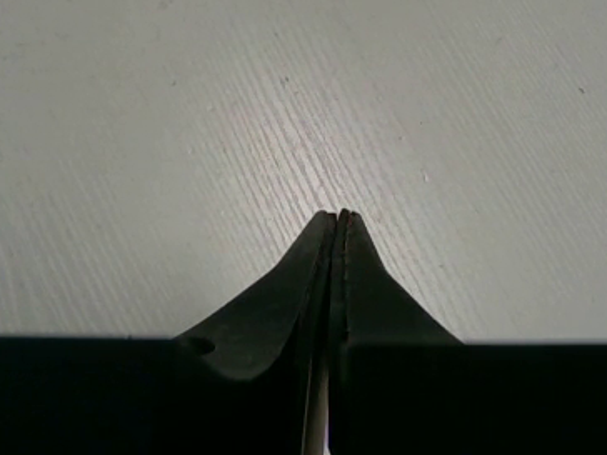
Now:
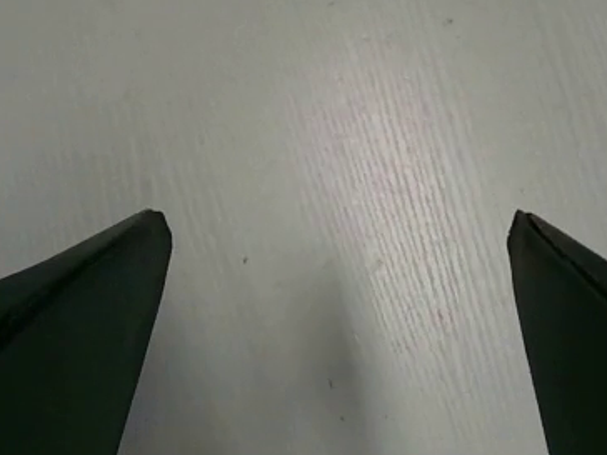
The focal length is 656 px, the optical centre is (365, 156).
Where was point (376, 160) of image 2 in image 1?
[239, 219]
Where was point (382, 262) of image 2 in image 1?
hidden
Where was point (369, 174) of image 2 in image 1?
[235, 233]
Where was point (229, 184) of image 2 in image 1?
[102, 269]
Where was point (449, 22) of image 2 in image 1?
[286, 80]
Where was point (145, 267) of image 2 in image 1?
on the gripper
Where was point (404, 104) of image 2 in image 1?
[257, 162]
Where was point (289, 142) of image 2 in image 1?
[154, 219]
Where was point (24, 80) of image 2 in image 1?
out of view
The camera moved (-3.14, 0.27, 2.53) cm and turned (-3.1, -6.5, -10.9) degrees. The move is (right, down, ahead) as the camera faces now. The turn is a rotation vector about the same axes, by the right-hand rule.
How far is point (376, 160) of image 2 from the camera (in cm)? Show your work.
Match in image 1: (239, 219)
Lens distortion: small
With the camera's turn undone = (239, 219) rotated by (3.1, 6.5, 10.9) degrees = (309, 165)
Disparity in x = 309 - 376 = -67 px
Pixels from centre = 309 - 365 = -56 px
Depth = (focal length * move right - pixels from centre * move ahead) / disparity = (656 * (-3.14) - (-56) * 2.53) / (-67) = (-2059.84 - (-141.68)) / (-67) = -1918.16 / (-67) = 28.6 cm
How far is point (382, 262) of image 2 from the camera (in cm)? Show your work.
Match in image 1: hidden, so can't triangulate
Depth by eye ≈ 27.4 cm
